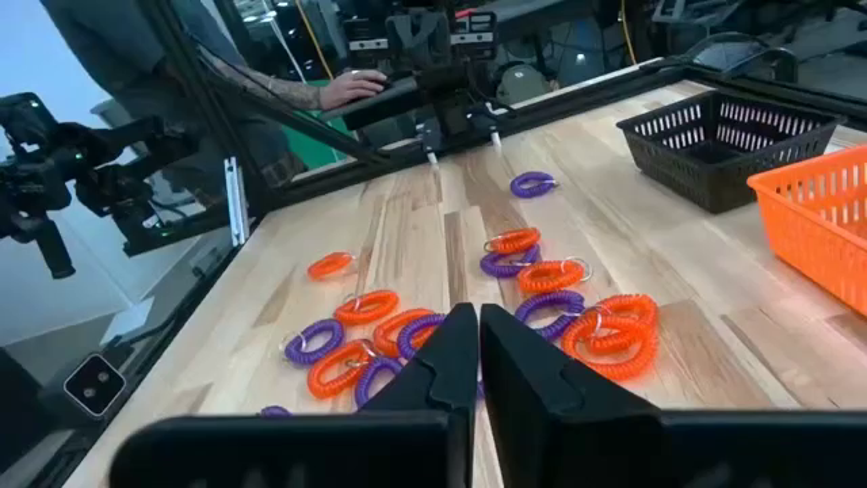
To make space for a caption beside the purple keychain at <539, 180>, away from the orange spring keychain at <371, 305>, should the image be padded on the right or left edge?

right

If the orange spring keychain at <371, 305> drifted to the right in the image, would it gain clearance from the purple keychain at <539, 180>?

no

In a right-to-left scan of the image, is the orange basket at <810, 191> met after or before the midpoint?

before

